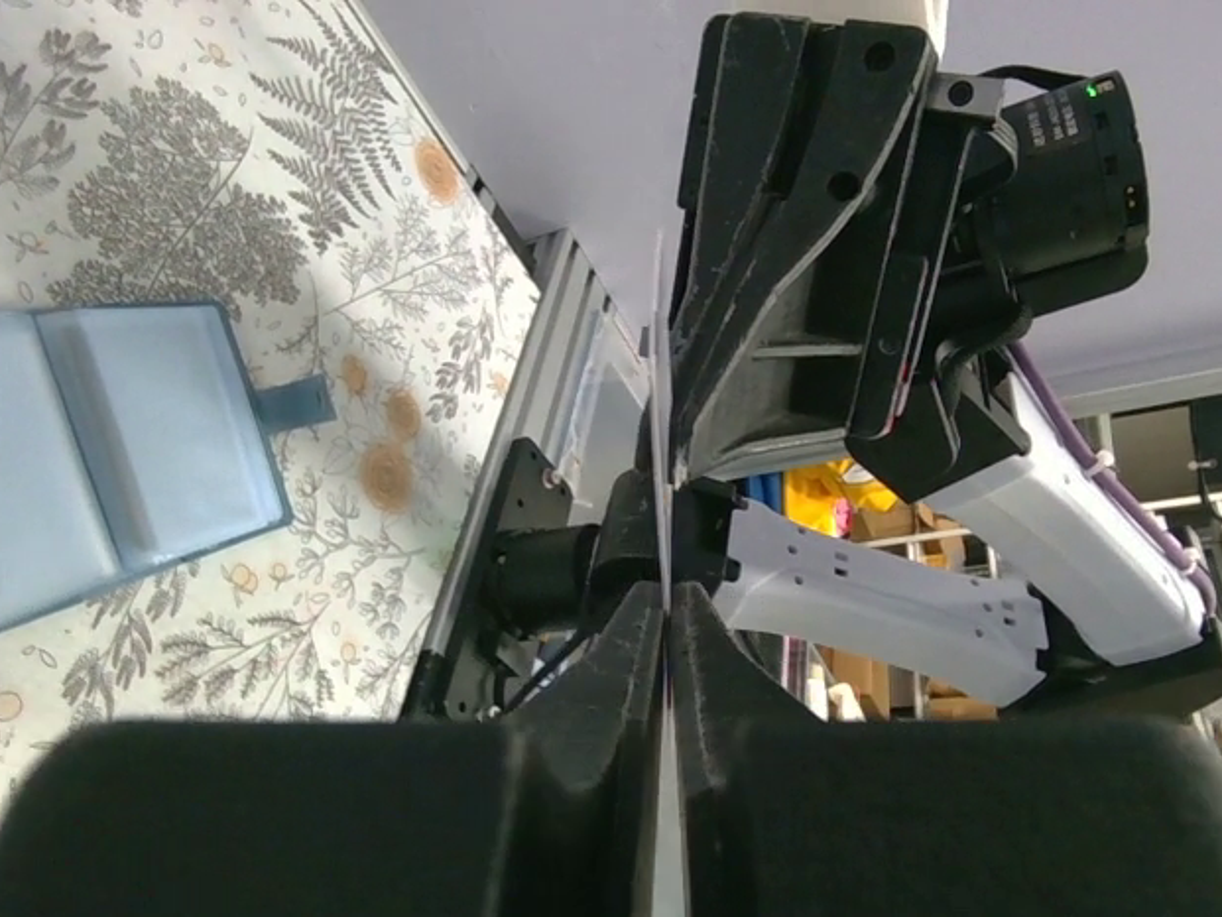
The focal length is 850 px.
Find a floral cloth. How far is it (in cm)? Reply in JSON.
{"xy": [113, 148], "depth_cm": 34.0}
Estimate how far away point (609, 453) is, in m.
0.696
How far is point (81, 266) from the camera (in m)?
0.320
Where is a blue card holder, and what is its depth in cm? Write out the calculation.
Location: (61, 463)
Edge pixels: (86, 310), (89, 597)
Size in pixels = sqrt((89 - 86)**2 + (597 - 310)**2) = 287 px
Physical size ~ 10.5 cm
Distance from the camera = focal length * physical size / size in pixels = 850 * 10.5 / 287 = 31.1 cm
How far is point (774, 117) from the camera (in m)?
0.203
